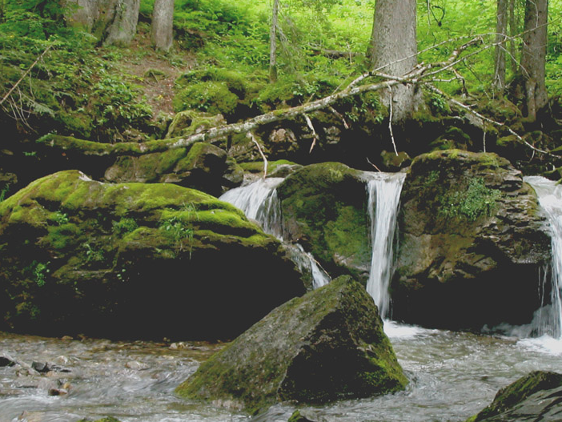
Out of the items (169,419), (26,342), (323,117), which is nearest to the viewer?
(169,419)

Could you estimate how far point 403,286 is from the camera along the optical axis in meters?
9.69

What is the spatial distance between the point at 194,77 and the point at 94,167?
5228 mm

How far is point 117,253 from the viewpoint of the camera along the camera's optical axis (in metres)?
8.26

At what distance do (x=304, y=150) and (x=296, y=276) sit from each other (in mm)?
5705

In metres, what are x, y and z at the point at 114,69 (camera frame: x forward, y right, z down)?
(15.94, -4.34, -3.68)

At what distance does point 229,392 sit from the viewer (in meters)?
5.31

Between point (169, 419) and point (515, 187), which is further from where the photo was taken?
point (515, 187)

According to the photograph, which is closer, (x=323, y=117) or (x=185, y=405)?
(x=185, y=405)

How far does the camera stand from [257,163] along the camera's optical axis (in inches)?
524

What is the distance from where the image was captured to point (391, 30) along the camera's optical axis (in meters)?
14.5

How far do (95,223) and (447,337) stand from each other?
17.9 feet

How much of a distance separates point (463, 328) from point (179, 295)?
14.6ft

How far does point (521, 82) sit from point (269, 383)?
48.2 ft

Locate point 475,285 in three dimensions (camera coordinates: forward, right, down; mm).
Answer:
(8914, 3021, 1152)

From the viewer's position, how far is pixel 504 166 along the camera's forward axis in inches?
386

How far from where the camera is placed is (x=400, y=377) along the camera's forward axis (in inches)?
227

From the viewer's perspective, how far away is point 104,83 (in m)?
14.4

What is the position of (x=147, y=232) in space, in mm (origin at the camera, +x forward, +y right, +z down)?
(8279, -1838, 307)

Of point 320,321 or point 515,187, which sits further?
point 515,187

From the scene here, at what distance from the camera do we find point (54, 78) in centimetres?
1343

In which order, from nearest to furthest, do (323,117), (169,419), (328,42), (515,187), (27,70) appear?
(169,419) < (515,187) < (27,70) < (323,117) < (328,42)

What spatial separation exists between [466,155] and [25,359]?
23.5 ft
